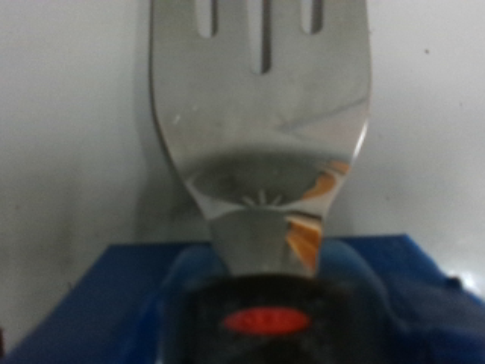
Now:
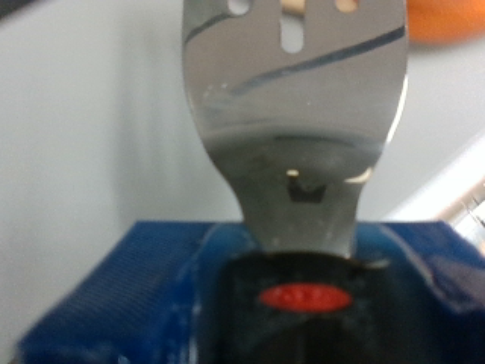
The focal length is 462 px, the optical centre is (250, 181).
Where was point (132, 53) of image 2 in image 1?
out of view
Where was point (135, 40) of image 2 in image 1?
out of view
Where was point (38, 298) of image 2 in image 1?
out of view
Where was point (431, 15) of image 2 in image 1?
out of view
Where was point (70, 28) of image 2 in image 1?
out of view
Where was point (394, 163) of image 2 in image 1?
out of view
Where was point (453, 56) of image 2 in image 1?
out of view
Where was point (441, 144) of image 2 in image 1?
out of view
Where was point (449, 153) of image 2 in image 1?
out of view
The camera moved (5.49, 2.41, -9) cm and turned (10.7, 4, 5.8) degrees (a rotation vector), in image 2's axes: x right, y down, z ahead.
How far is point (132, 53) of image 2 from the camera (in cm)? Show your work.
Match in image 1: out of view, so can't triangulate
Depth ≈ 19.2 cm
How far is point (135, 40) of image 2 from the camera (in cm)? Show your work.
Match in image 1: out of view, so can't triangulate
Depth ≈ 19.4 cm
